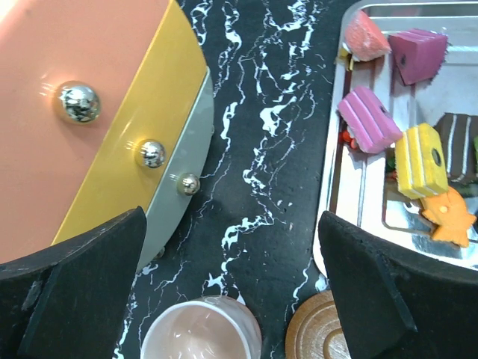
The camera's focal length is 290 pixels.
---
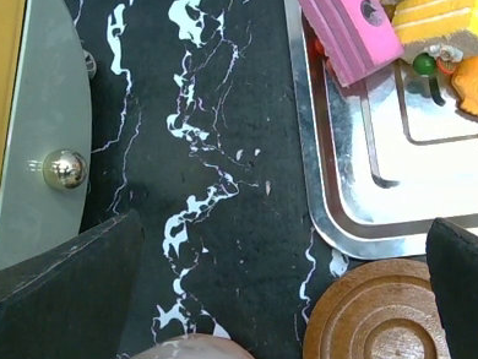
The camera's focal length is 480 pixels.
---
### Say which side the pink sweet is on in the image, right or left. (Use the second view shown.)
right

